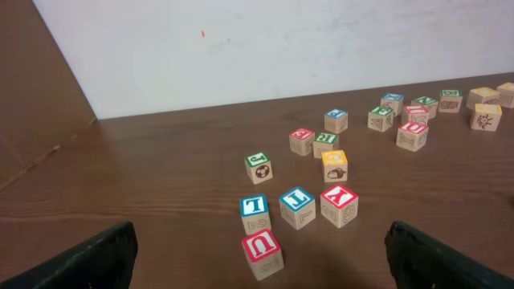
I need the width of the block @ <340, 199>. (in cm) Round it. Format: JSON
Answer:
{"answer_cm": 4}
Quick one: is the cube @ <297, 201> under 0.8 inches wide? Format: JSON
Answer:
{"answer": false}
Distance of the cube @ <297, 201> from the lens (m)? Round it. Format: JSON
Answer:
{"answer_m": 0.29}
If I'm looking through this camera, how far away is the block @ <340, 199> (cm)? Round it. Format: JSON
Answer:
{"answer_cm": 28}
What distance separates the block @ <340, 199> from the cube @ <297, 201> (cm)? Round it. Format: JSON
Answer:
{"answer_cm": 5}
